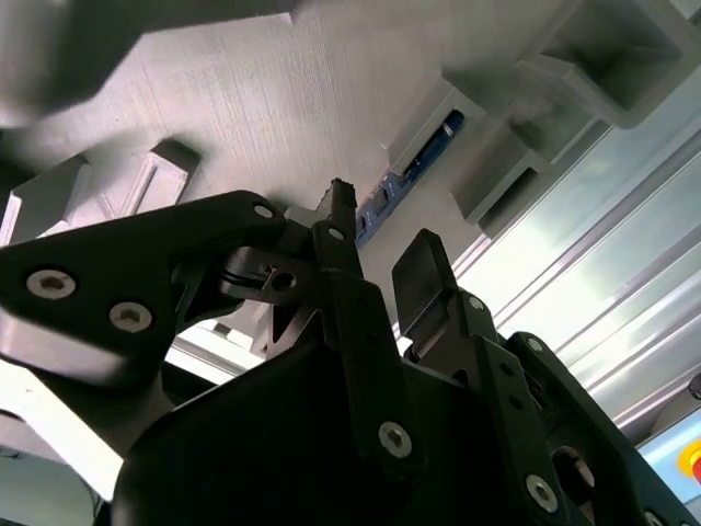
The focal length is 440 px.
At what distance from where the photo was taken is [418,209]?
191mm

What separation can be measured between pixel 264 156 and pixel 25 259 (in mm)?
120

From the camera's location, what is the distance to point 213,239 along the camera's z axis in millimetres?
94

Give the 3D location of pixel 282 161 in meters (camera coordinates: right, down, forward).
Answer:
(-0.028, -0.041, 0.180)

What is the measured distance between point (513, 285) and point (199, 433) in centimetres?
18.9

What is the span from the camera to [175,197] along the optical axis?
0.18 metres

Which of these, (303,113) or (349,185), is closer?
(349,185)

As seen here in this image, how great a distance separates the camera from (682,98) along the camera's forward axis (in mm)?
169

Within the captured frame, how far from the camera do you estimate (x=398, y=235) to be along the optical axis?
19.8 cm

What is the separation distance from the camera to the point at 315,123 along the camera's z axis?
171 mm

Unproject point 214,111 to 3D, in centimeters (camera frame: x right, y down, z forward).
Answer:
(-5.3, -5.8, 16.9)

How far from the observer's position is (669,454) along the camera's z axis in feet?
0.79

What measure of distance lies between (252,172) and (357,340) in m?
0.12

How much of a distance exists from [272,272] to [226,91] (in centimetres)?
9.3

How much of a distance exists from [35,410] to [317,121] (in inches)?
5.34

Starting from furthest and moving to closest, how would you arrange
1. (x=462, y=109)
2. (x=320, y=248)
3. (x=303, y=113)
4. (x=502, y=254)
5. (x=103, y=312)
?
(x=502, y=254) → (x=303, y=113) → (x=462, y=109) → (x=320, y=248) → (x=103, y=312)

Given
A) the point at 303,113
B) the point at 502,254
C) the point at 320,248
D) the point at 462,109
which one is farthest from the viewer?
the point at 502,254

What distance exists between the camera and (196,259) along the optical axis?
91 mm

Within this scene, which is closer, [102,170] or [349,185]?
[349,185]

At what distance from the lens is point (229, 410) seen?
0.215 ft

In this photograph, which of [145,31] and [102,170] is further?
[102,170]

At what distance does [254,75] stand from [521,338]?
0.13 meters

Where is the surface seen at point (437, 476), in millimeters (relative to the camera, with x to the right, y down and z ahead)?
(15, 36, 71)
